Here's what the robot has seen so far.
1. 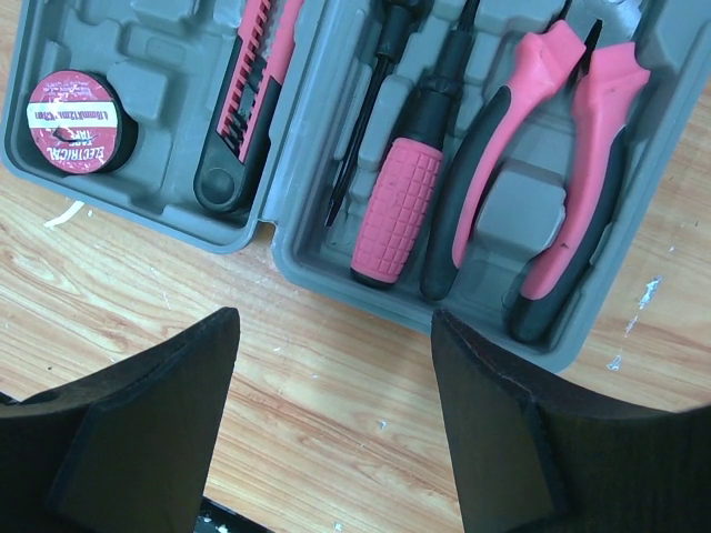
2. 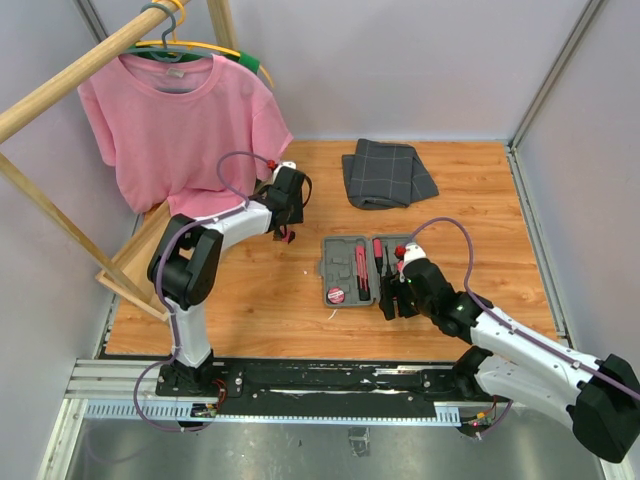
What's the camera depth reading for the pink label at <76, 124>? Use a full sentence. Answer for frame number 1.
The photo places the pink label at <76, 124> at a depth of 18.2 cm.
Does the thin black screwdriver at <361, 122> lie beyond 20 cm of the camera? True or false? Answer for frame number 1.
False.
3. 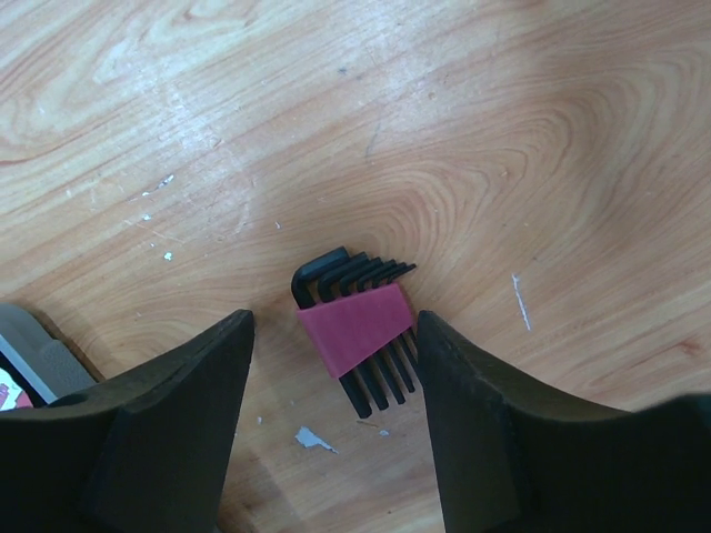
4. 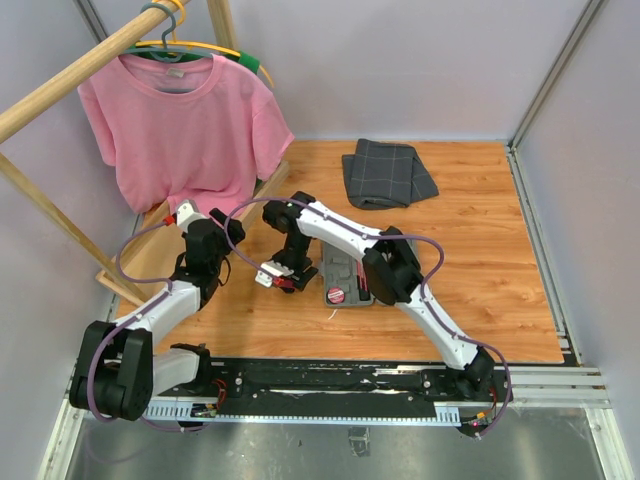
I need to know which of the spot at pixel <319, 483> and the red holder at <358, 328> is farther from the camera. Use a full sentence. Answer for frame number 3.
Depth comparison of the spot at pixel <319, 483> and the red holder at <358, 328>: the farther is the spot at pixel <319, 483>.
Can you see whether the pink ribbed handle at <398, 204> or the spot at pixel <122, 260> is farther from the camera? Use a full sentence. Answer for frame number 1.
Seen from the camera, of the pink ribbed handle at <398, 204> and the spot at pixel <122, 260> the further one is the spot at pixel <122, 260>.
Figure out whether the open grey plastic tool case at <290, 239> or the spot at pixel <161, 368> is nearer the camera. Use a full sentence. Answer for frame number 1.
Between the spot at pixel <161, 368> and the open grey plastic tool case at <290, 239>, the one more in the foreground is the spot at pixel <161, 368>.
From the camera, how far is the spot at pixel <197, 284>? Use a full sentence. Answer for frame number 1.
The camera is separated from the spot at pixel <197, 284> by 20.4 cm.
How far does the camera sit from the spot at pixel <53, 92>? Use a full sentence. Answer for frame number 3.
The z-distance from the camera to the spot at pixel <53, 92> is 13.3 cm.
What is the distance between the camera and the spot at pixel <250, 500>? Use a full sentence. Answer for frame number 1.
The depth of the spot at pixel <250, 500> is 21.4 cm.
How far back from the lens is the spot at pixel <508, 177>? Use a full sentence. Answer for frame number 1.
The spot at pixel <508, 177> lies at roughly 15.6 cm from the camera.
